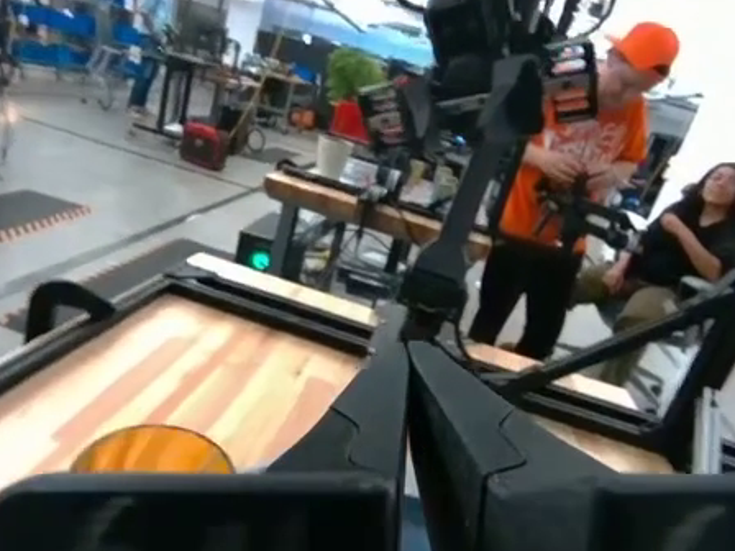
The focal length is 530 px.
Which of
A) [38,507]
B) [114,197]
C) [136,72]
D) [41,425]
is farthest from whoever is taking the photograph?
[136,72]

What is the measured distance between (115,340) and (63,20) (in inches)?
232.87

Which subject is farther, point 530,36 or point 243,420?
point 243,420

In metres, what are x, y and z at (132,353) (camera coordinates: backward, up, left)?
(-0.608, -0.090, 0.272)

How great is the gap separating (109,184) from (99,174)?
0.224 m

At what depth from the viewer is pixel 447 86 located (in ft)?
1.386

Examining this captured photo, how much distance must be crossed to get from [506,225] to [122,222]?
256.9cm

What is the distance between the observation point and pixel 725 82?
182.17 inches

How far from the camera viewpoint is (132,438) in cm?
32.5

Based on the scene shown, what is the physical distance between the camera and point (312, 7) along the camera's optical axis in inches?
203.50

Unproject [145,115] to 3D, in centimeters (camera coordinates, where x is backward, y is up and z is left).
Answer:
(-576.9, 175.6, 243.9)

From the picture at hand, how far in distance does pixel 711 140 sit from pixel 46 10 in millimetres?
6388

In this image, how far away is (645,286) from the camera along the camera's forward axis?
9.270ft

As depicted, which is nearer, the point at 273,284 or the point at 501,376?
the point at 501,376

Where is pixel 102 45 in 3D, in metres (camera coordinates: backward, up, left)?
(-5.331, 2.350, 2.700)

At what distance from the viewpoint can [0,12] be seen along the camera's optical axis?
380.6 cm

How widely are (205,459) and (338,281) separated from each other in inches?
103.73

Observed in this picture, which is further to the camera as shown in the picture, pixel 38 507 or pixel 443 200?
pixel 443 200

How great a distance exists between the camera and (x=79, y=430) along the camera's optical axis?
1.555ft

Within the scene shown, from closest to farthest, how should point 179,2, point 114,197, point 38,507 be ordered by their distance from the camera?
point 38,507 < point 114,197 < point 179,2

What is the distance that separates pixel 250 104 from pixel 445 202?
13.814ft

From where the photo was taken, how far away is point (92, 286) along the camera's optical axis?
2.545 m

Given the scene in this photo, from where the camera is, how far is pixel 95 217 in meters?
3.383
